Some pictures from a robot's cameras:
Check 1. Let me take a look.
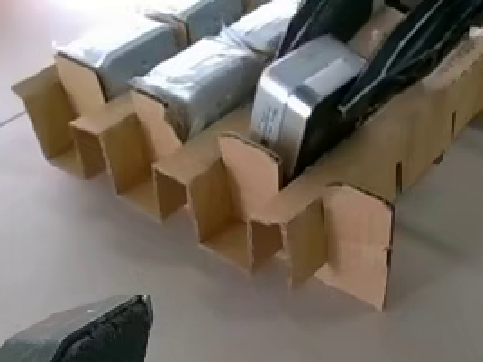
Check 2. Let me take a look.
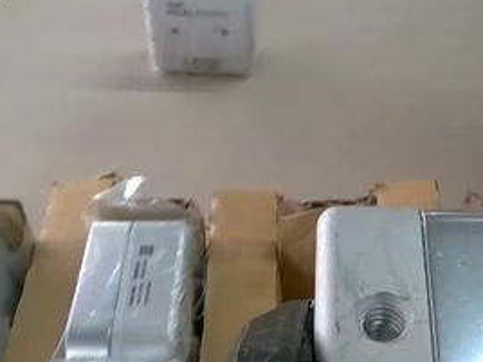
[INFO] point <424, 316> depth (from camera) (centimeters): 8
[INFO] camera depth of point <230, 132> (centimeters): 27
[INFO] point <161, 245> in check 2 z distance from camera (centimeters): 16
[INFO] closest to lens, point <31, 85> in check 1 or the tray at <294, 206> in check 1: tray at <294, 206> in check 1
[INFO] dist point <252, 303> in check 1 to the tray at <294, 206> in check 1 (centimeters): 4
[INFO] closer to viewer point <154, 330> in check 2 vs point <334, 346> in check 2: point <334, 346> in check 2
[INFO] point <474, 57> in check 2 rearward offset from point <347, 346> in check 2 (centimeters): 23
